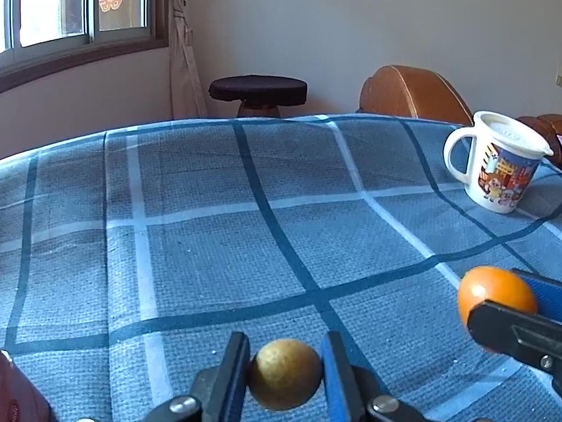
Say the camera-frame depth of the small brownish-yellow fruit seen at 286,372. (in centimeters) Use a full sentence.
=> From where the picture was taken, the small brownish-yellow fruit seen at 286,372 is about 10 centimeters away.
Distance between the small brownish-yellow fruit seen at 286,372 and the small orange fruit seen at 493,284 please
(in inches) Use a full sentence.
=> The actual distance between the small brownish-yellow fruit seen at 286,372 and the small orange fruit seen at 493,284 is close to 4 inches.
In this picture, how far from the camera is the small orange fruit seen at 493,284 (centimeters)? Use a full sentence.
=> The small orange fruit seen at 493,284 is at a depth of 12 centimeters.
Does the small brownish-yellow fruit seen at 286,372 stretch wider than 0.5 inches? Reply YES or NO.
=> YES.
